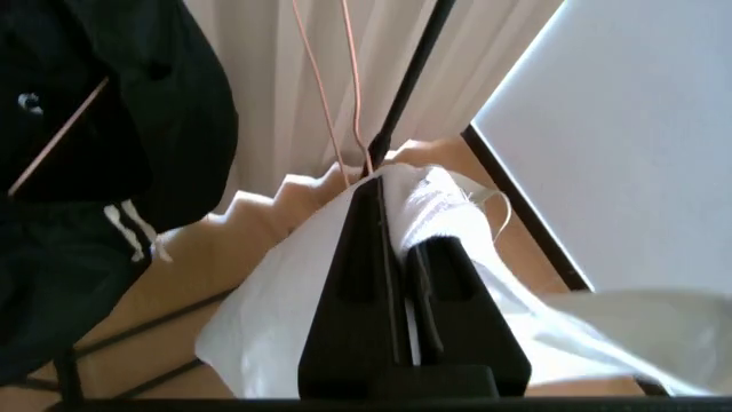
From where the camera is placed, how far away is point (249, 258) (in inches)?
51.12

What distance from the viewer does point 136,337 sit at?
110.8 centimetres

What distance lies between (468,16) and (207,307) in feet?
3.84

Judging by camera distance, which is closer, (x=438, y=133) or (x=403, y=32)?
(x=403, y=32)

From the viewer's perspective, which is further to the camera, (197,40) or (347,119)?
(347,119)

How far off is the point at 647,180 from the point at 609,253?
0.32 metres

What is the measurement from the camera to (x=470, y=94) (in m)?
1.49

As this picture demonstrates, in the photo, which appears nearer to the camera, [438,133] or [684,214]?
[684,214]

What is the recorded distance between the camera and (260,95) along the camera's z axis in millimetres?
955

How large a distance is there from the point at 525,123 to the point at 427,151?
1.425ft

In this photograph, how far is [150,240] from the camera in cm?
48.5

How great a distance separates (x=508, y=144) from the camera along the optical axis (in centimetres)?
160.4

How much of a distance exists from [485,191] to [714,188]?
1.988ft

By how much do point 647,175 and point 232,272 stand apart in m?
1.37

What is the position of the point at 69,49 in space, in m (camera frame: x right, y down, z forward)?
(-0.267, -0.143, 0.342)

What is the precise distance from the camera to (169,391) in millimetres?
1049

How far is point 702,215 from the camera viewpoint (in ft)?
3.51

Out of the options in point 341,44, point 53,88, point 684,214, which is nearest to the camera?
point 53,88

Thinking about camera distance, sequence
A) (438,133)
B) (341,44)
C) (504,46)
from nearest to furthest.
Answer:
(341,44)
(504,46)
(438,133)

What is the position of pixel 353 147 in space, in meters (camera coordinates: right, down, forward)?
(-0.027, -0.222, 1.416)

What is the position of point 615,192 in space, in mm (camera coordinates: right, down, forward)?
(869, -44, 1268)

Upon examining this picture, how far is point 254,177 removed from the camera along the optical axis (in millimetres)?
1275

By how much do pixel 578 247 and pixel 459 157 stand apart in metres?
0.63
